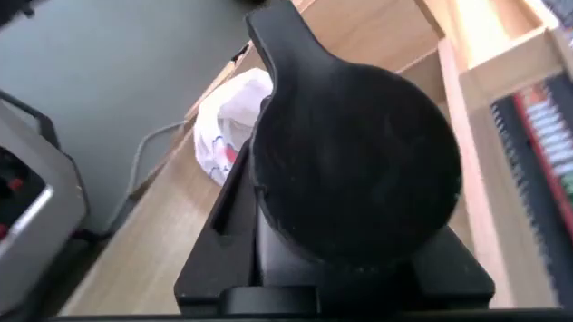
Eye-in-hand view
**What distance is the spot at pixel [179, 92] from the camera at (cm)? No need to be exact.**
Roughly 137 centimetres from the viewpoint.

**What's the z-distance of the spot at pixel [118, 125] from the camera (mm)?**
I'd say 1102 millimetres.

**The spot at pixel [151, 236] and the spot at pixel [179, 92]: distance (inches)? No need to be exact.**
approx 45 inches

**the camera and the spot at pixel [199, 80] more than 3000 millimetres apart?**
nope

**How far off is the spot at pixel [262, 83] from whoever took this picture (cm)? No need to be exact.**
It's about 44 centimetres away.

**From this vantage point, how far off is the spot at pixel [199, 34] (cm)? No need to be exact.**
I'd say 159 centimetres.

